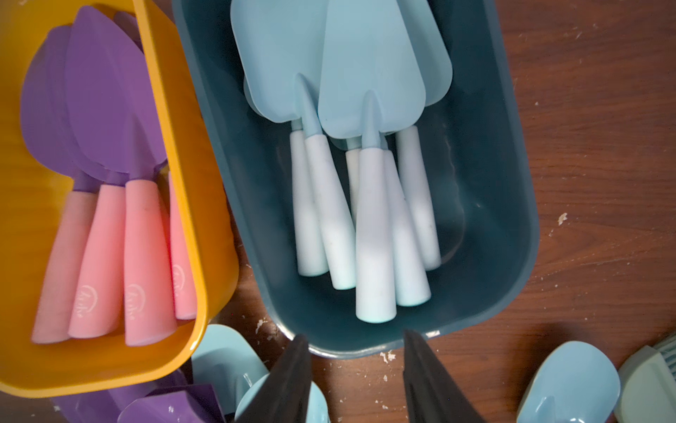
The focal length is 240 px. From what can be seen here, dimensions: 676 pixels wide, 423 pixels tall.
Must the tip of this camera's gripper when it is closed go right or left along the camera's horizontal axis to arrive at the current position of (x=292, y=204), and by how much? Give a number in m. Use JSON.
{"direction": "left", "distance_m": 0.042}

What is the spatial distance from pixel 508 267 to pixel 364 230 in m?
0.096

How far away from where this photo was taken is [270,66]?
0.170 m

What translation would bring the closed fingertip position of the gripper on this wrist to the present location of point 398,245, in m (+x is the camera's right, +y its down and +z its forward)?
(0.038, -0.029, 0.068)

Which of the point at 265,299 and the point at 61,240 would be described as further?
the point at 61,240

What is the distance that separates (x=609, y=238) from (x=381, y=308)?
0.739 feet

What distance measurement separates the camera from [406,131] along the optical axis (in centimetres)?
18.4

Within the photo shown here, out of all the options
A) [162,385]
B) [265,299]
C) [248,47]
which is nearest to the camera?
[265,299]

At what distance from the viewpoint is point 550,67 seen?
0.205 meters

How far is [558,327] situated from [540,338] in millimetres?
18

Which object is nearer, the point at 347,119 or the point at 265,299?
the point at 265,299

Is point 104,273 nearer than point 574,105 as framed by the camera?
Yes

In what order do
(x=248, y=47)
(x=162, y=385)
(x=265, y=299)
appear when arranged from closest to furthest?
(x=265, y=299), (x=248, y=47), (x=162, y=385)

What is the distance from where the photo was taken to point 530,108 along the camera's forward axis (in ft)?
0.672

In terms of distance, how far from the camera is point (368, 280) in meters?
0.153

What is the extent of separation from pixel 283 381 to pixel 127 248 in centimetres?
17.2

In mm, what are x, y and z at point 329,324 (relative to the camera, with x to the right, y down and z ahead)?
(-9, 73, 164)

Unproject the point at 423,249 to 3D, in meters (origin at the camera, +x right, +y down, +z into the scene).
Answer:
(0.061, 0.026, 0.178)

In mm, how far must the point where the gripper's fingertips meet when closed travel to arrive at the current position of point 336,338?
65

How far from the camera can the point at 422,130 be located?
0.203m

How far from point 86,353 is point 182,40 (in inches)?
8.21

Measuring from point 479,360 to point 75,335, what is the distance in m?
0.318

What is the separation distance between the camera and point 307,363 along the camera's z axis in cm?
9.6

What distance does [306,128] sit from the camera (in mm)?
170

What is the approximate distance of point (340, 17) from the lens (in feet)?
0.528

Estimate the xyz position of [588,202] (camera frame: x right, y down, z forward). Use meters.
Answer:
(0.218, -0.007, 0.209)

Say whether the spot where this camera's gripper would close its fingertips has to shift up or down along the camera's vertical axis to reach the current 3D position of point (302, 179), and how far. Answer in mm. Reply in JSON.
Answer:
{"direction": "up", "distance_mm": 73}
